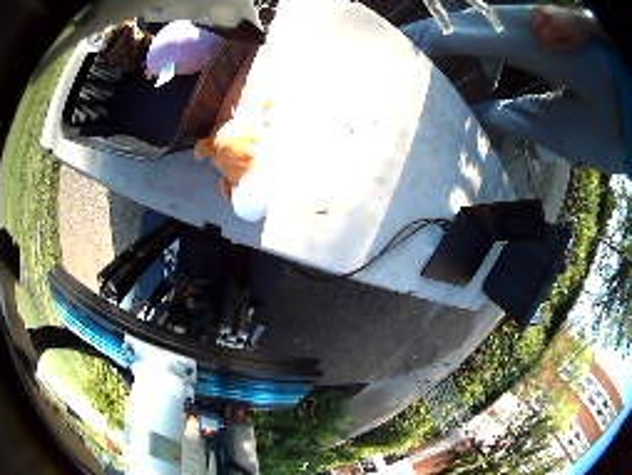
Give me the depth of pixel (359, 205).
39.4 cm
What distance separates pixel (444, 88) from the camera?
31.7 cm
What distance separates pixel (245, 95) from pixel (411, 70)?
35.8 cm
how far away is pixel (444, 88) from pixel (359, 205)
38.2 cm
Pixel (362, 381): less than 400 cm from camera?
yep
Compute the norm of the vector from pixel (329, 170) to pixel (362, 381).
227.1 cm
